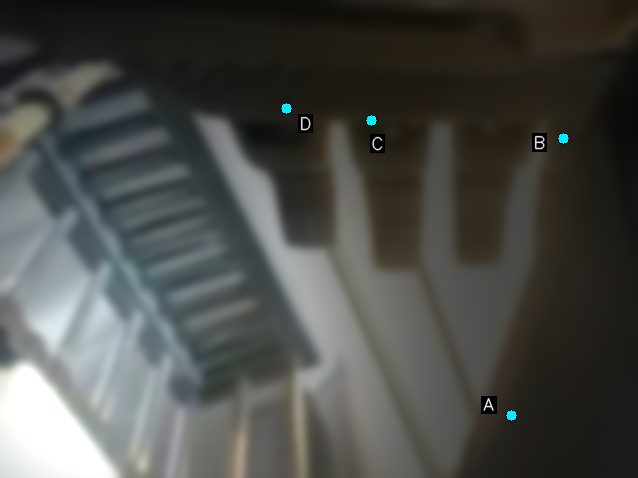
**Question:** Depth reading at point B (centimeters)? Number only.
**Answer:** 9.2

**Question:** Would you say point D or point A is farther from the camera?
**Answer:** point D

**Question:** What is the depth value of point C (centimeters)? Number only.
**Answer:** 8.4

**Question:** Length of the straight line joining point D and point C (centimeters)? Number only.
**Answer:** 0.9

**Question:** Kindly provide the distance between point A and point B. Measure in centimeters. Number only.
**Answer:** 4.8

